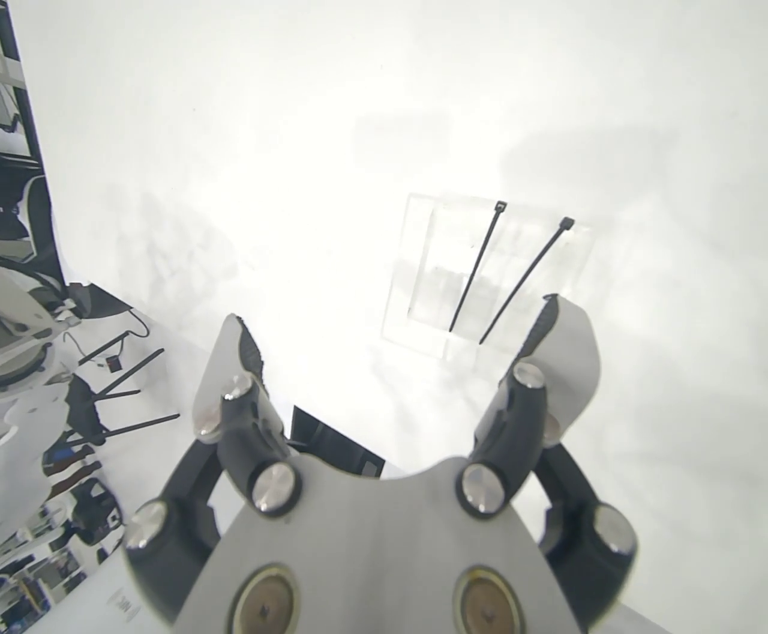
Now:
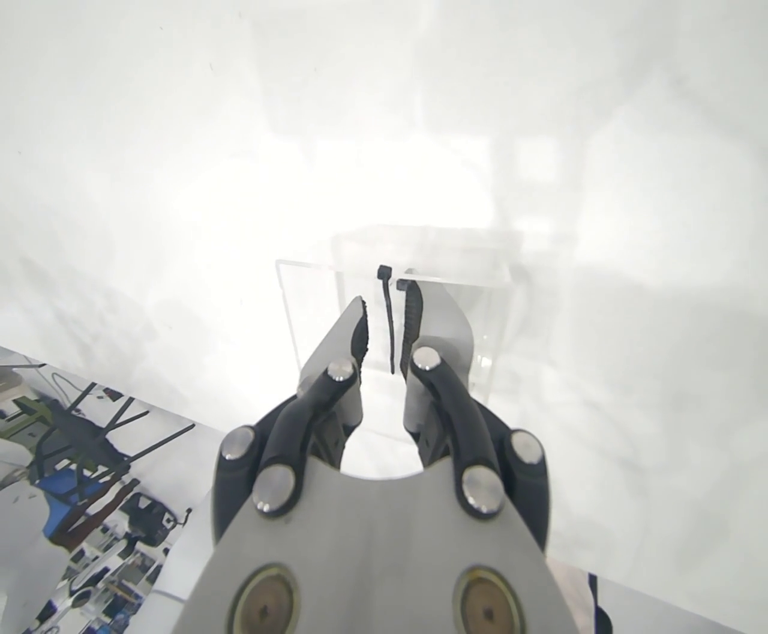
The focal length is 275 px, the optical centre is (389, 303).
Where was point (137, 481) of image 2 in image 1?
[98, 465]
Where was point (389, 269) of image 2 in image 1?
[504, 204]
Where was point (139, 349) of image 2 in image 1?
[211, 287]
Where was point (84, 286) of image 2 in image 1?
[190, 222]
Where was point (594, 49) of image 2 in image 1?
[672, 89]
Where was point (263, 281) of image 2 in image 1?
[359, 233]
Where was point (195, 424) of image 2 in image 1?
[181, 413]
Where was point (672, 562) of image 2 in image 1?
[693, 583]
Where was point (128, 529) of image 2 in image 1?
[70, 517]
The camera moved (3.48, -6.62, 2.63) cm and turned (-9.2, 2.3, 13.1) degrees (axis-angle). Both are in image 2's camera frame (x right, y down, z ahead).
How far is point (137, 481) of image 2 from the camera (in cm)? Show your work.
In image 1: (98, 465)
Lens distortion: too large to triangulate
Depth by eye ~ 357.1 cm
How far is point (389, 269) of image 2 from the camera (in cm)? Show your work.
In image 1: (504, 204)
Lens distortion: small
Without the rotation = (504, 204) rotated by (9.2, -2.3, -13.1) degrees = (468, 128)
Shift in y = 128 - 269 = -141 px
Pixels from centre = 128 - 303 = -175 px
Depth = (focal length * move down - pixels from centre * move ahead) / shift = (275 * (-6.62) - (-175) * 2.63) / (-141) = (-1820.5 - (-460.25)) / (-141) = -1360.25 / (-141) = 9.6 cm
